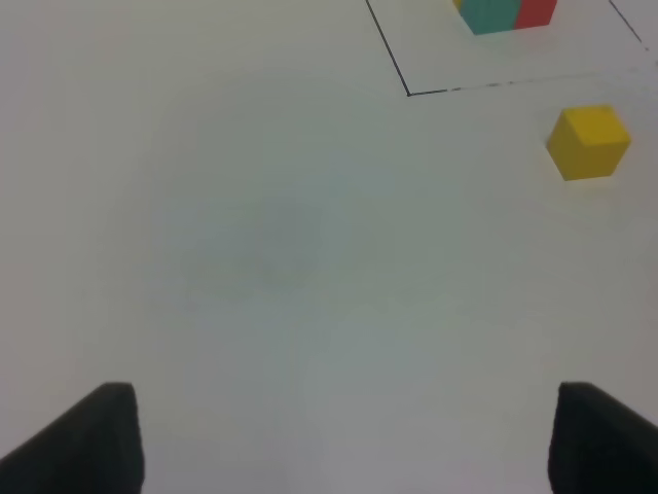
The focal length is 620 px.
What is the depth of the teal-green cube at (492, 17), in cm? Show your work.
Physical size: about 4.9 cm
Opposite edges: (463, 17), (516, 17)
Size in pixels = 516 - 463 = 53 px
Distance = focal length * physical size / size in pixels = 620 * 4.9 / 53 = 57.3 cm
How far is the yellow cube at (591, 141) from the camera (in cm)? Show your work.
Physical size: about 6.1 cm
Opposite edges: (547, 146), (629, 137)
Size in pixels = sqrt((629 - 547)^2 + (146 - 137)^2) = 82 px
Distance = focal length * physical size / size in pixels = 620 * 6.1 / 82 = 46.1 cm
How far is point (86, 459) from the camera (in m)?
0.093
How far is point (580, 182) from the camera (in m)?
0.487
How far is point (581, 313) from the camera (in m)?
0.418
